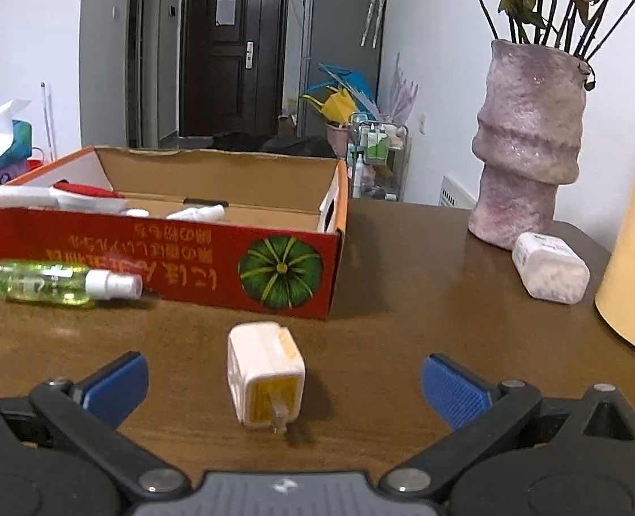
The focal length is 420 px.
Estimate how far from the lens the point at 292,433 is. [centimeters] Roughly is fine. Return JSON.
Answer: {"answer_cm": 21}
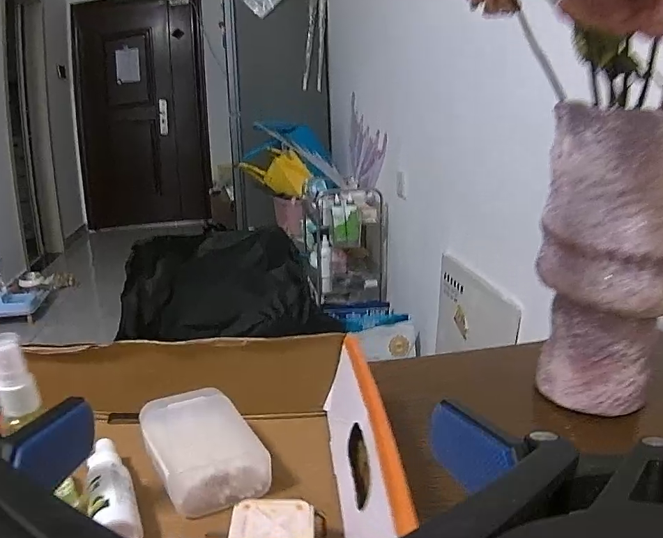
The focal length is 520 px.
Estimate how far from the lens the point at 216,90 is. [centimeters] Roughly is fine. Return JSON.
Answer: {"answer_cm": 428}
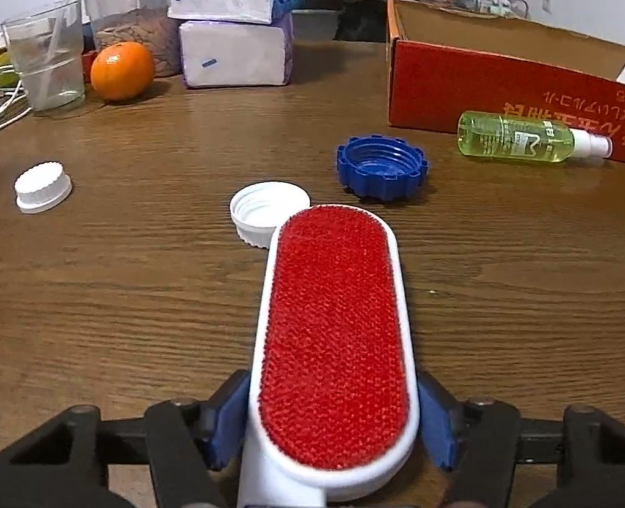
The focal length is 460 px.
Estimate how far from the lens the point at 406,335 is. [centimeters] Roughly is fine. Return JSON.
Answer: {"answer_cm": 15}
